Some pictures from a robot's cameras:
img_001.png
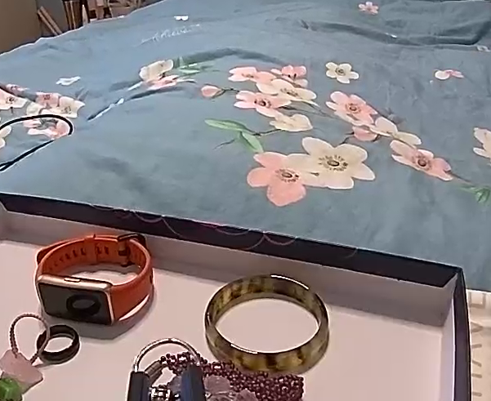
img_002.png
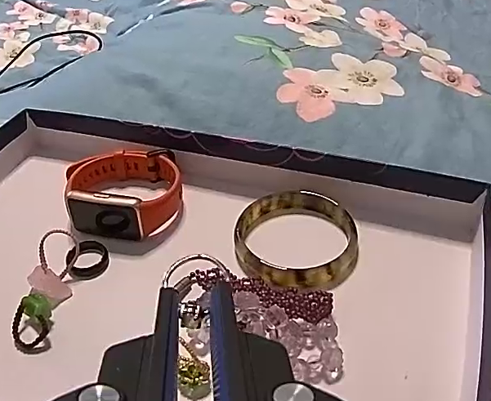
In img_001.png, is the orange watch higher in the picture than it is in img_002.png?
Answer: no
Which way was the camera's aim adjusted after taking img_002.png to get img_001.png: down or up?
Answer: up
